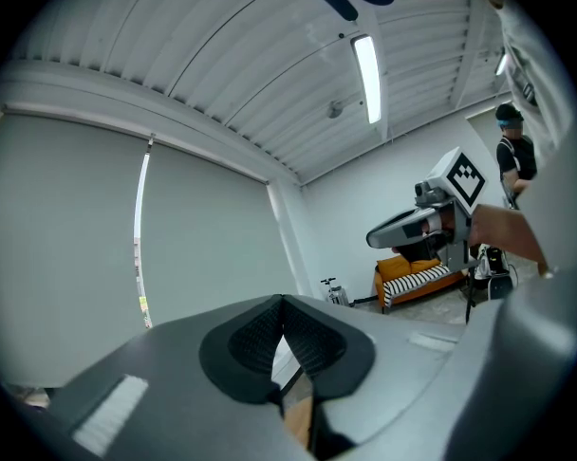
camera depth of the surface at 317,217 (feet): 10.0
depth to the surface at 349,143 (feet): 7.9
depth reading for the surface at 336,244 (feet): 9.3
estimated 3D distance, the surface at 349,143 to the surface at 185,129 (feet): 8.8
